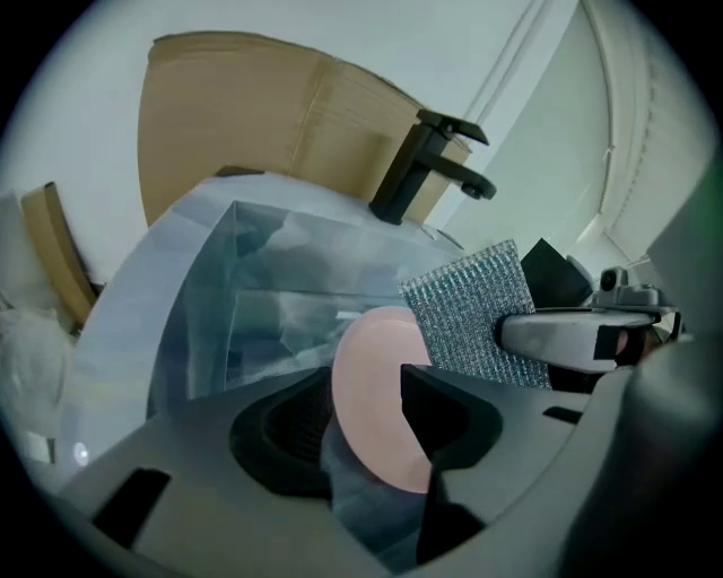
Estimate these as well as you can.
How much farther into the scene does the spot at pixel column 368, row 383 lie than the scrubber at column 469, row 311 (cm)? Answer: 7.2 centimeters
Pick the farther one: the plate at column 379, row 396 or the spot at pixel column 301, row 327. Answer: The spot at pixel column 301, row 327
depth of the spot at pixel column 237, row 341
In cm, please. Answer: 15.7 centimeters
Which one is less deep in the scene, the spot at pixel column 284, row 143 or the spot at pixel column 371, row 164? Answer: The spot at pixel column 284, row 143
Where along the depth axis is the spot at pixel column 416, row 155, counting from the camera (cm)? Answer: 17.7 centimeters
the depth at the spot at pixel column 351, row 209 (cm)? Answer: 22.3 centimeters
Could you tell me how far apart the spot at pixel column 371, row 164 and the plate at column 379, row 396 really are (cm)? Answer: 33.8 centimeters
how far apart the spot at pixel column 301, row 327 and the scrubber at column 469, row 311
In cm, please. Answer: 18.6 centimeters
